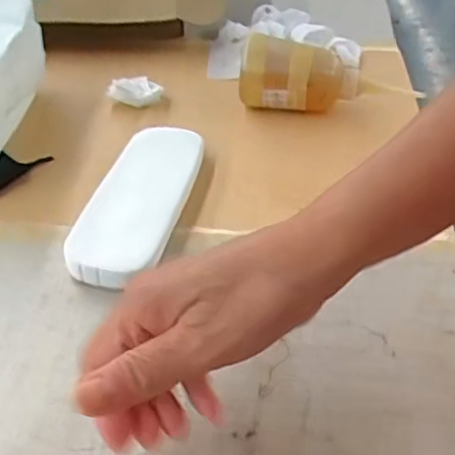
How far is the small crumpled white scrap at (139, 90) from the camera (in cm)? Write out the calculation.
Endpoints: (107, 94), (164, 89)
Actual size ≈ 5.8 cm
Size in pixels = √((164 − 107)² + (94 − 89)²) = 57 px
Focal length ≈ 580 px
Depth = focal length × actual size / size in pixels = 580 × 5.8 / 57 = 59.0 cm
